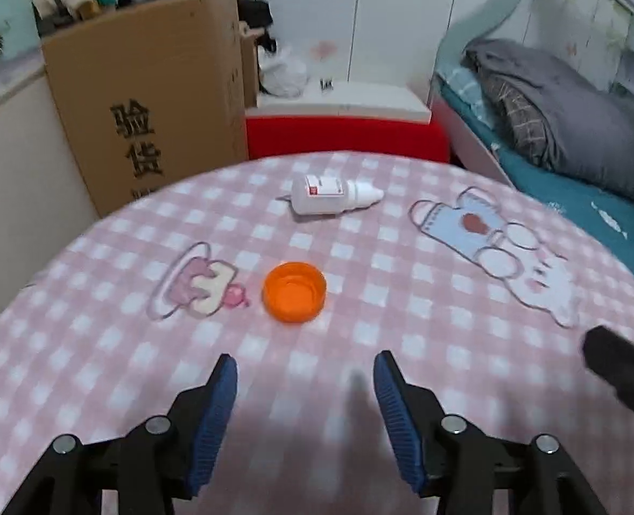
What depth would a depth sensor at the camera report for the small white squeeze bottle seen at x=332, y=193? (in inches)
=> 7.6 inches.
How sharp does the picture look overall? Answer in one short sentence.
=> The picture is a little soft, but the main objects are still clear.
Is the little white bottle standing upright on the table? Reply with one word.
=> No
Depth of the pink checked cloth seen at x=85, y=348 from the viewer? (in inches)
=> 5.3 inches.
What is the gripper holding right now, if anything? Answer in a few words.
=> Nothing, its fingers are empty.
